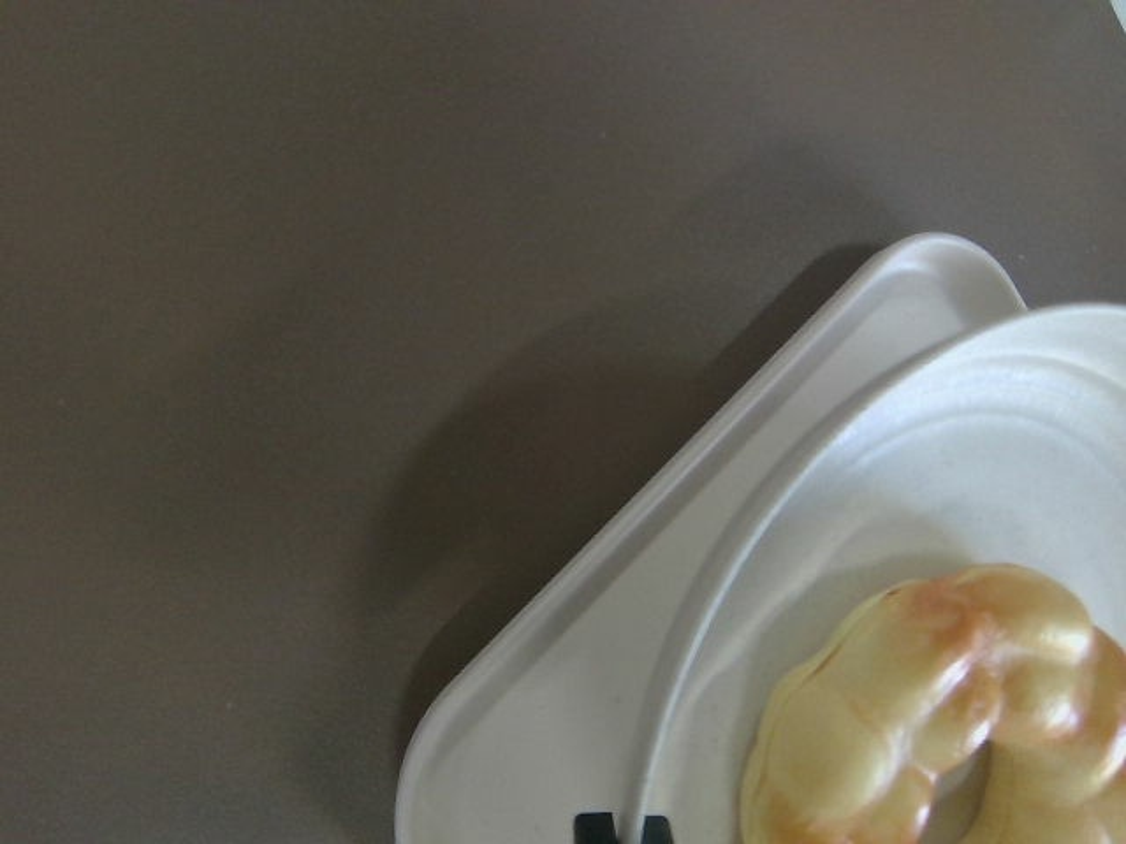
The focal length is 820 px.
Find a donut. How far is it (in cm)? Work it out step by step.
Location: (943, 667)
Endpoints: (932, 581), (932, 804)
Apparent size = 804 - 581 = 223 px
Actual size ≈ 4.6 cm
Depth = focal length × actual size / apparent size = 820 × 4.6 / 223 = 16.9 cm
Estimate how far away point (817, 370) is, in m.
0.22
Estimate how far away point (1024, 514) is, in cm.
18.8
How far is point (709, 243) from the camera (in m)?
0.21
